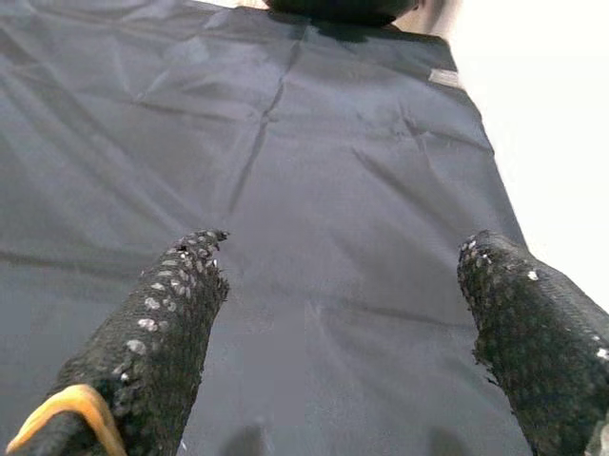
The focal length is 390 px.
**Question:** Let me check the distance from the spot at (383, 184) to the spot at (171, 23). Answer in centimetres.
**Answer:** 39.2 centimeters

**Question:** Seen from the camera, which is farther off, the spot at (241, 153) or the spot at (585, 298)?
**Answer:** the spot at (241, 153)

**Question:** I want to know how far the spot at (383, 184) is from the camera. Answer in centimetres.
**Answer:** 30.0 centimeters

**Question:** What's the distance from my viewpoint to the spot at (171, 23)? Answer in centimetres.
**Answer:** 50.6 centimeters

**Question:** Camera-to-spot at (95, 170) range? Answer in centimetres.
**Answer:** 27.5 centimeters

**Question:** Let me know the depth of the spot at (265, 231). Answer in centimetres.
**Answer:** 25.5 centimeters

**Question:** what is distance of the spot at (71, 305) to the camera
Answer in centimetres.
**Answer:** 20.6 centimeters

